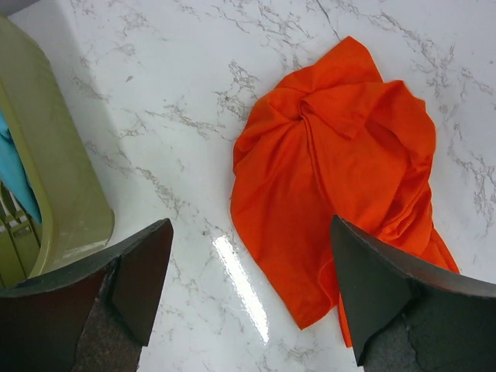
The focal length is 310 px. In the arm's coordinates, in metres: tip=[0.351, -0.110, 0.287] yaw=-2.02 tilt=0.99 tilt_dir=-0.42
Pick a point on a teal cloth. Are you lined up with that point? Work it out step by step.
Teal cloth: pixel (12, 174)
Spot straight below the gripper: (261, 221)
Error right in the picture ~ -0.264 m
Error up in the picture ~ 0.051 m
Picture right, in the arm's axes = (cos(yaw), sin(yaw)) = (cos(-2.02), sin(-2.02)) = (-0.434, -0.901)
Picture up, in the arm's axes = (-sin(yaw), cos(yaw)) = (0.901, -0.434)
Move = error right * picture right + error up * picture up = -0.264 * (-0.434, -0.901) + 0.051 * (0.901, -0.434) = (0.161, 0.216) m
Target = tip + move = (0.351, -0.110) + (0.161, 0.216) = (0.512, 0.106) m
Distance to move = sqrt(0.161**2 + 0.216**2) = 0.269 m
Lined up (within 0.02 m)? 0.269 >= 0.02, so no
